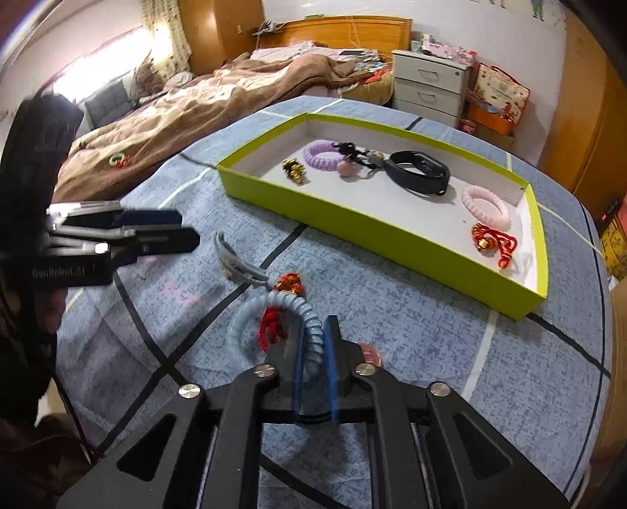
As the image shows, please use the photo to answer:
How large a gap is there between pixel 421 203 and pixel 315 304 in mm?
127

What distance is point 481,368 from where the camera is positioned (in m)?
0.108

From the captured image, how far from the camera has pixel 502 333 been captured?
117 mm

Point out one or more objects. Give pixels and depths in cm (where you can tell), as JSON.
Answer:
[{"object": "small pink disc", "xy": [368, 352]}, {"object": "red knotted charm", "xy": [272, 333], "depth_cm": 12.5}, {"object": "light blue spiral hair tie", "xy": [290, 302]}, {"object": "grey hair clip", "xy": [239, 266], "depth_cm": 15.0}]

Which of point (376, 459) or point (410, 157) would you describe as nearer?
point (376, 459)

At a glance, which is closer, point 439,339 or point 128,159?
point 439,339

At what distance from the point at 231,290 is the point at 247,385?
94 millimetres

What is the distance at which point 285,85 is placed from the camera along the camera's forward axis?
2.103 feet

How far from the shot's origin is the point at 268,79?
882mm

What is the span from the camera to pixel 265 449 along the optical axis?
0.095 metres

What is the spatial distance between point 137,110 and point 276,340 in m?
1.951

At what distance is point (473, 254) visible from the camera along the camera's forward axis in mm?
153

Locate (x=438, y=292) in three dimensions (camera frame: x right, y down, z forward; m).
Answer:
(0.082, 0.019, 0.141)

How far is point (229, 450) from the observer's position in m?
0.043

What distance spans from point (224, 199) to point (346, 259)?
132 millimetres

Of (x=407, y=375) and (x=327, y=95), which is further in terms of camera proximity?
(x=327, y=95)

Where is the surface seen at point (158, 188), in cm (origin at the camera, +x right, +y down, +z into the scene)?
(-19.0, -9.3, 24.5)

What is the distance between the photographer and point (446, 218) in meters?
0.176
